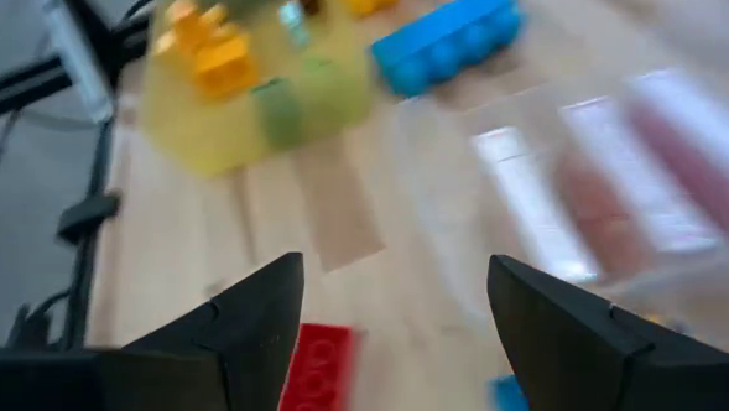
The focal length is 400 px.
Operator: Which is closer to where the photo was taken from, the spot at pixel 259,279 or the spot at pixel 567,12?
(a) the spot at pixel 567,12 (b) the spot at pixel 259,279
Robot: b
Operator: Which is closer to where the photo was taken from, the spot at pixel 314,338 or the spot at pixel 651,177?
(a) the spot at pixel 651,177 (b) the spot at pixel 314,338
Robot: a
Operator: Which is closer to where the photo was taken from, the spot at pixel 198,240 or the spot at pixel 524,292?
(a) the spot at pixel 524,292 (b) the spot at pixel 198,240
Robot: a
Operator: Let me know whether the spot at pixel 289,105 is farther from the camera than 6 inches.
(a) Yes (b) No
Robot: a
